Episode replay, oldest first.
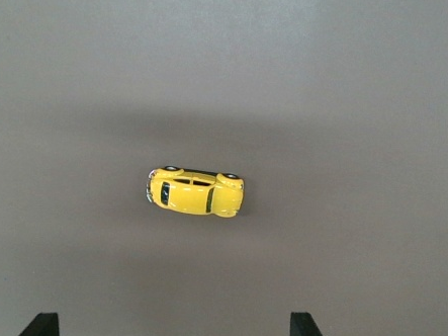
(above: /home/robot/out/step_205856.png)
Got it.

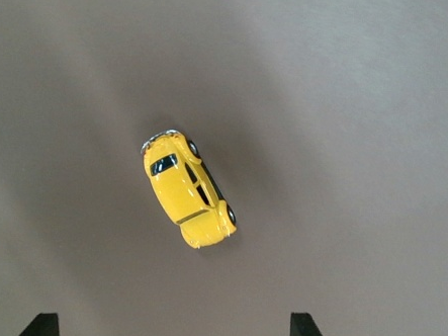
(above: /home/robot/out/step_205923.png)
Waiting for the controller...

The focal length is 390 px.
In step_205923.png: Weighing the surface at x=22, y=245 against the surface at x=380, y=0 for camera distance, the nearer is the surface at x=380, y=0.
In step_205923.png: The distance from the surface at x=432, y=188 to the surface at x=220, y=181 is 17.1 cm.
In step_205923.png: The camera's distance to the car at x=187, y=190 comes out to 31.7 cm.
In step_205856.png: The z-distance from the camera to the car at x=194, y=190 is 41.9 cm.
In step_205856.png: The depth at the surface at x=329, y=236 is 47.6 cm.
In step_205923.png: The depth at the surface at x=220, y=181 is 34.8 cm.
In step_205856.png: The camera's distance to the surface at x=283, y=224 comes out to 47.0 cm.
